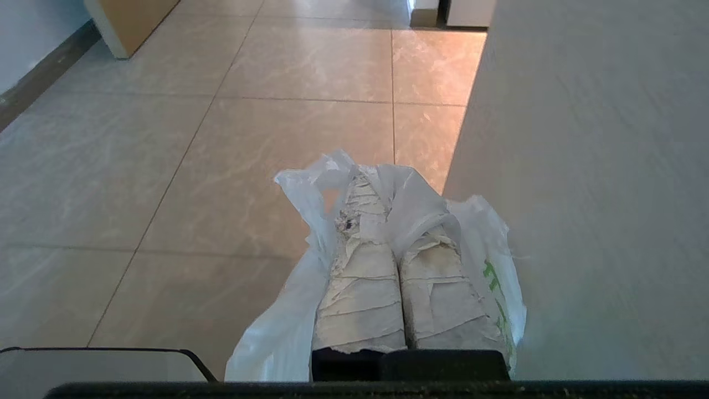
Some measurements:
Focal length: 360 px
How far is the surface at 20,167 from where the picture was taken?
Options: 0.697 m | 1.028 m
1.028 m
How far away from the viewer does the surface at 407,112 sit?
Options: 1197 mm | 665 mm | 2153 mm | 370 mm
1197 mm
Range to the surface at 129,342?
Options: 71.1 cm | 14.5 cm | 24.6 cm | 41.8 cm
71.1 cm
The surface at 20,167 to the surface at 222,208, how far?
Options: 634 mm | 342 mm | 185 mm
634 mm
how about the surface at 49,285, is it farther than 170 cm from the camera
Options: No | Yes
No
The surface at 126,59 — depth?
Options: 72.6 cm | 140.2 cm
140.2 cm
